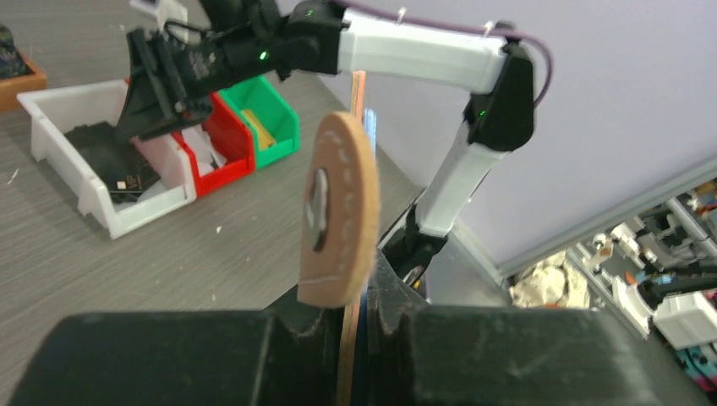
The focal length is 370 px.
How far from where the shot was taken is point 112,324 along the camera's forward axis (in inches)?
1.32

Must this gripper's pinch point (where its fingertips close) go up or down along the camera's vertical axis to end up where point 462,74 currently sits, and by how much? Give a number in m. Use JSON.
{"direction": "up", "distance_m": 0.163}

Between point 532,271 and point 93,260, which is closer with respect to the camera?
point 93,260

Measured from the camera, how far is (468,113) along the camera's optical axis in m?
0.479

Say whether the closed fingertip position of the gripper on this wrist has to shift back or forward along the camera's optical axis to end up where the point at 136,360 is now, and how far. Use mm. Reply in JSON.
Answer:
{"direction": "back", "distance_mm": 118}

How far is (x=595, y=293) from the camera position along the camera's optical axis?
4.102ft

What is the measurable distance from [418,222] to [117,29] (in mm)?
623

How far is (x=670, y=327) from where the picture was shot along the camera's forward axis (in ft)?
11.481

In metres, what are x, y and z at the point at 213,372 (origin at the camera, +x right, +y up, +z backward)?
(-0.012, -0.014, -0.031)

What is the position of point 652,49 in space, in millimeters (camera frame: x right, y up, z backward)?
(524, 277, -643)

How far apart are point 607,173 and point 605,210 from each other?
83mm

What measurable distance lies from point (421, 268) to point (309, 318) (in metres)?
0.620

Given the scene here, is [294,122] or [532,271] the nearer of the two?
[294,122]

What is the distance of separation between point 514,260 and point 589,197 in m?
0.233

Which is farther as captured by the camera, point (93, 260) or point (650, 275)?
point (650, 275)

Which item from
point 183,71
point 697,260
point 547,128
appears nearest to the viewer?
point 183,71

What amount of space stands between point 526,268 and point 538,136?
0.339 metres

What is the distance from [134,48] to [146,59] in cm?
2.1

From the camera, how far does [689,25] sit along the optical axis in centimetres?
61.0

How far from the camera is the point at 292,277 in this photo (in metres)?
0.579

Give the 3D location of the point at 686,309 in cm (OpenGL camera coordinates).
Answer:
(307.1, -97.2, -338.5)

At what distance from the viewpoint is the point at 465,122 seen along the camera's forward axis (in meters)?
0.488

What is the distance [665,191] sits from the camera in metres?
0.706

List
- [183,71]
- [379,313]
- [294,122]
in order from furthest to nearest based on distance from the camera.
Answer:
[294,122] > [183,71] > [379,313]

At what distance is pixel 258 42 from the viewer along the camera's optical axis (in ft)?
1.283

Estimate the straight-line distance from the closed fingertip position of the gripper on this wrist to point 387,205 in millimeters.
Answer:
690

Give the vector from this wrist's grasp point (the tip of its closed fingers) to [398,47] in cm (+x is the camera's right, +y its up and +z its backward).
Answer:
(4.6, 18.6, -23.9)
